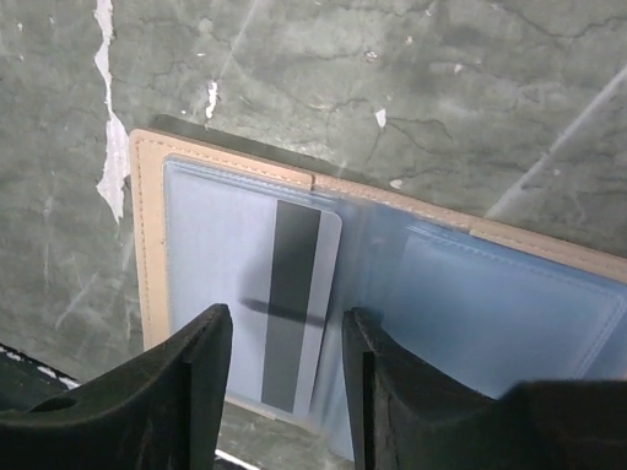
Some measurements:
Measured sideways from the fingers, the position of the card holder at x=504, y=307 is 57 mm right.
